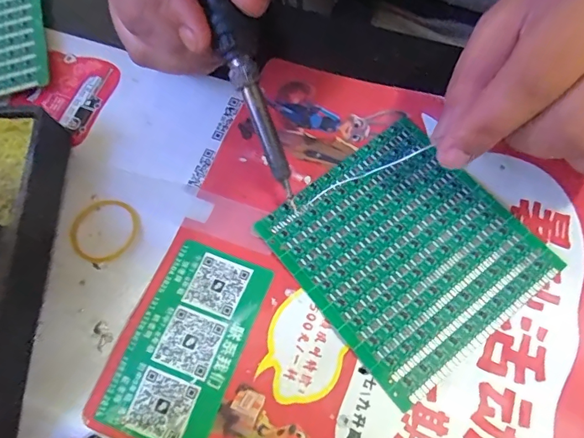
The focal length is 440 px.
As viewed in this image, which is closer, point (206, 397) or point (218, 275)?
point (206, 397)

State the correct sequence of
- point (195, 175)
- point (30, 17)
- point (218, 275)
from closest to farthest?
point (218, 275), point (195, 175), point (30, 17)

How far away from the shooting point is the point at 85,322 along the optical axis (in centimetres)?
19.2

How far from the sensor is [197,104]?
23.7 centimetres

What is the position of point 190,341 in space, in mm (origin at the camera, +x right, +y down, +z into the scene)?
(-42, 51, 183)

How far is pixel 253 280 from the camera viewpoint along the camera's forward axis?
195mm

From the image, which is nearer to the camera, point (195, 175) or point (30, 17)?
point (195, 175)

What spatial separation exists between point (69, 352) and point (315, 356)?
0.10 meters

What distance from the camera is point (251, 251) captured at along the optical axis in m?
0.20

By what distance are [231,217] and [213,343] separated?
0.06 m

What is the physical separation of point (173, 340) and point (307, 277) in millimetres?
62

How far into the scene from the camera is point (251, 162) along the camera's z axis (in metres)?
0.22

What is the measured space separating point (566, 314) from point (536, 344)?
1.8 cm

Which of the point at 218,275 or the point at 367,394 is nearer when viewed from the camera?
the point at 367,394

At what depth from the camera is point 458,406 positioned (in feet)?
0.57

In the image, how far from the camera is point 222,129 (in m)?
0.23

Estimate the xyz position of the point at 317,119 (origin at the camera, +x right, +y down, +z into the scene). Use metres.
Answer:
(0.013, -0.052, 0.229)

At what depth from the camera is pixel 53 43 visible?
0.809 feet

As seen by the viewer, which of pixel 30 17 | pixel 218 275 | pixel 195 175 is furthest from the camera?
pixel 30 17

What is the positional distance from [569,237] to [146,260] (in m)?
0.19

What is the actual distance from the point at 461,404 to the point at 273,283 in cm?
8.9

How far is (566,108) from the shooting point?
146 millimetres

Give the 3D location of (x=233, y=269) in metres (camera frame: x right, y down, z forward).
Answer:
(-0.026, 0.023, 0.197)
